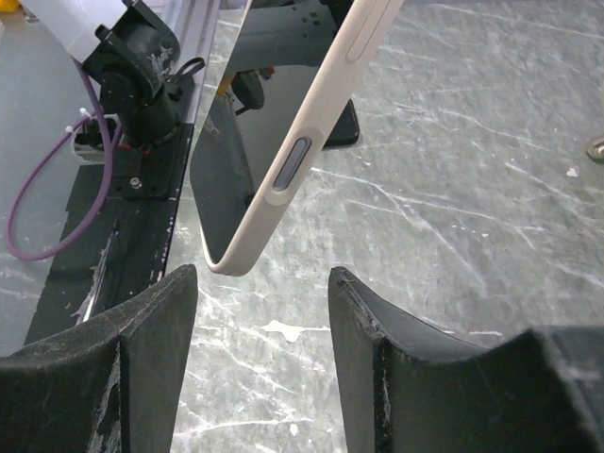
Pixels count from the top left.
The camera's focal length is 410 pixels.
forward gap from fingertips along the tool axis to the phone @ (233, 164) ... 2.5 centimeters
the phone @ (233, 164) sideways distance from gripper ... Left: 1.0 centimeters
